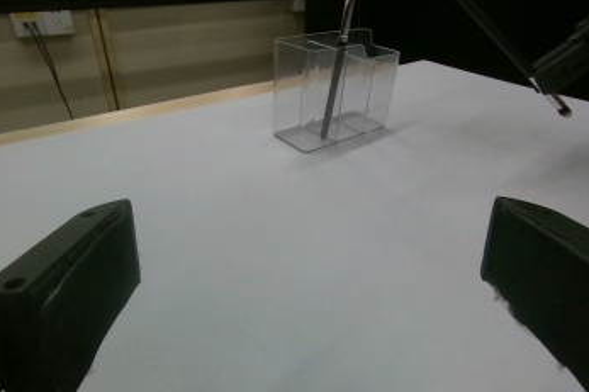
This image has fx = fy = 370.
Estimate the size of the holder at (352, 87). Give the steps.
Actual size ≈ 12.0 cm
Opposite edges: (336, 31), (336, 141)
Size in the image = 141 - 31 = 110 px
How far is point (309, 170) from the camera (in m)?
0.344
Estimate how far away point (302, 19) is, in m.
1.813
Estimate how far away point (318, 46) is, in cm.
36.3
